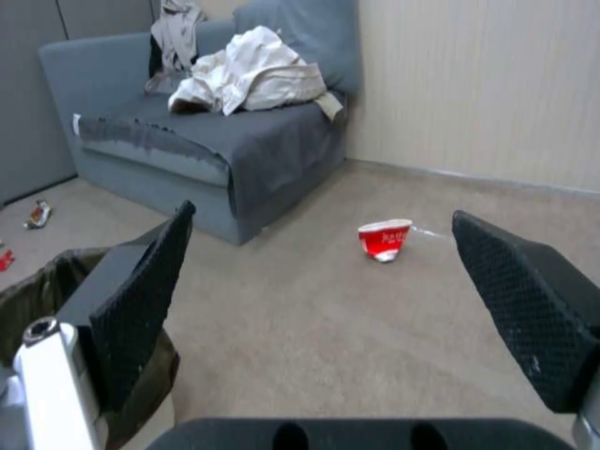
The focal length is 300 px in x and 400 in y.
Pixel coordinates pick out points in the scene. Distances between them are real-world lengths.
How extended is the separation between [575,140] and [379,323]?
0.925m

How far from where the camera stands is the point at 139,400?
451 mm

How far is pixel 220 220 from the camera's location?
1054 millimetres

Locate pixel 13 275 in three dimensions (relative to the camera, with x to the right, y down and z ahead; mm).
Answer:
(-1021, 126, 1072)

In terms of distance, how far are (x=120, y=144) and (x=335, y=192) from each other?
36.23 inches

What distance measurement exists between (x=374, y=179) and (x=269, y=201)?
20.48 inches

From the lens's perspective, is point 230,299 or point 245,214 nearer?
point 230,299

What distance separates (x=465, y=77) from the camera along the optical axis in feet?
3.877

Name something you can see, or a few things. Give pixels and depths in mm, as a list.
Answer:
- trash can (37, 294): 516 mm

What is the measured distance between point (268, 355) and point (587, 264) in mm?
848

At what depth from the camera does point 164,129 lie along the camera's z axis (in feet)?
3.556

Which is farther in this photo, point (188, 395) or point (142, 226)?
point (142, 226)

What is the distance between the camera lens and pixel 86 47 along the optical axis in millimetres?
1602

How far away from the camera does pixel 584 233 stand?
2.988 feet

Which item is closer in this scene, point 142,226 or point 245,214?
point 245,214

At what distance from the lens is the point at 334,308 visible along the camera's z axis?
0.784 metres

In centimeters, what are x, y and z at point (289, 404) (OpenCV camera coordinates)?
(-2.6, 25.8, 59.5)

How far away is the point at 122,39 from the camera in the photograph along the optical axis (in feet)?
5.656
